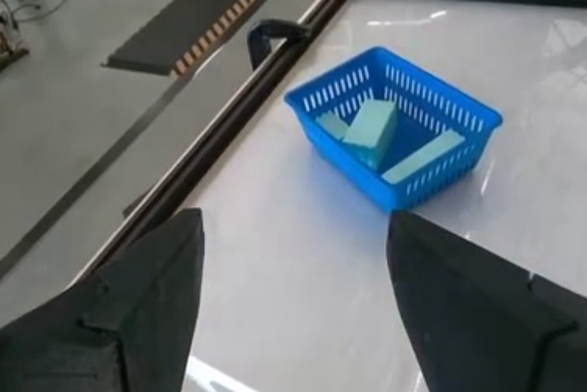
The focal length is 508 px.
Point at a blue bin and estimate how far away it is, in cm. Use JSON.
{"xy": [453, 103], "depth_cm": 42.5}
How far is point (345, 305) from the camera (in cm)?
36.7
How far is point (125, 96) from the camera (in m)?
2.227
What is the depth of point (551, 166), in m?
0.413
